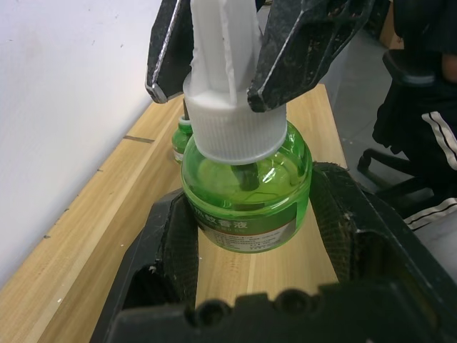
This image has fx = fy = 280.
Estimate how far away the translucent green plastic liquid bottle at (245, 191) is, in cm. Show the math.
Actual span: about 3.6 cm
Endpoints: (189, 200), (310, 182)
Span in the image = sqrt((310 - 189)^2 + (200 - 182)^2) = 122 px
Depth = focal length * actual span / span in the image = 280 * 3.6 / 122 = 8.3 cm
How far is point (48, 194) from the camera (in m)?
0.261
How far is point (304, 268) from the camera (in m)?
0.227
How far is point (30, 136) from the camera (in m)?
0.231
